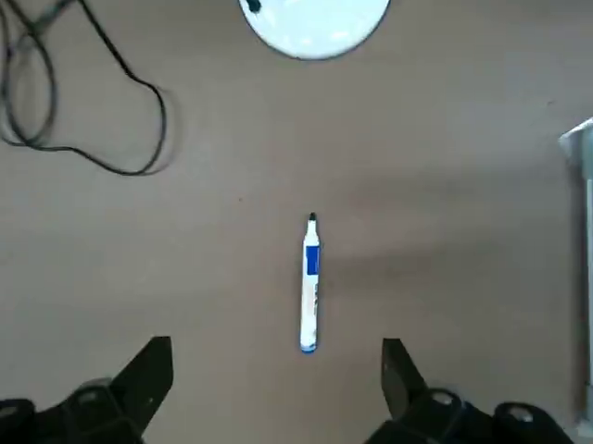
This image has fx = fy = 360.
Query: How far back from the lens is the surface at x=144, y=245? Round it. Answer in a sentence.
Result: From the viewpoint of this photo, the surface at x=144, y=245 is 36 centimeters away.
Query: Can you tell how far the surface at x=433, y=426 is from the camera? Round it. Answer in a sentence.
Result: Measured from the camera, the surface at x=433, y=426 is 8 centimeters away.
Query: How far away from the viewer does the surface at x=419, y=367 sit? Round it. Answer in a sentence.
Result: The surface at x=419, y=367 appears at a camera distance of 36 centimeters.
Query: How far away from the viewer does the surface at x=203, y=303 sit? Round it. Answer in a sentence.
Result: The distance from the camera to the surface at x=203, y=303 is 36 centimeters.
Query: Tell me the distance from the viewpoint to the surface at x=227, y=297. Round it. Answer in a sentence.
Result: In this image, the depth of the surface at x=227, y=297 is roughly 36 centimeters.
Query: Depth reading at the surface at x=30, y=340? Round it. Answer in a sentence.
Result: The camera is separated from the surface at x=30, y=340 by 37 centimeters.
